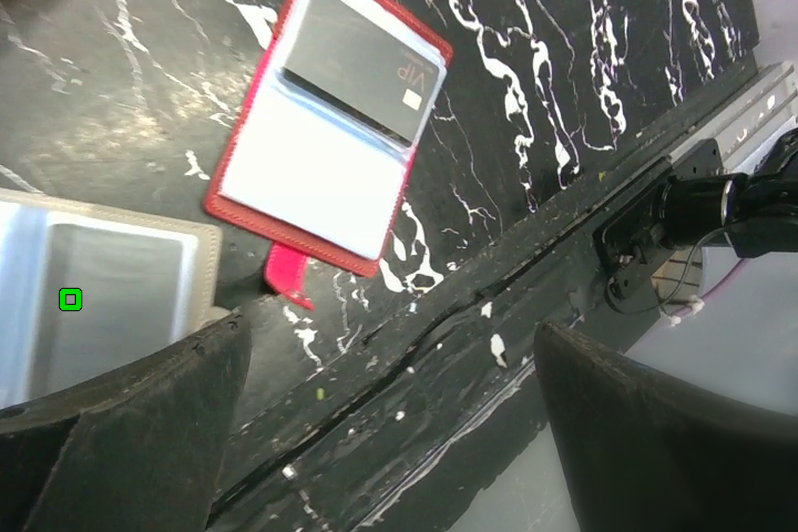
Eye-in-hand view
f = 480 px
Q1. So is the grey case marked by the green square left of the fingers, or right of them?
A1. left

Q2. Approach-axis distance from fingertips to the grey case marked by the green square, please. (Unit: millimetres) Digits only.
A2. 42

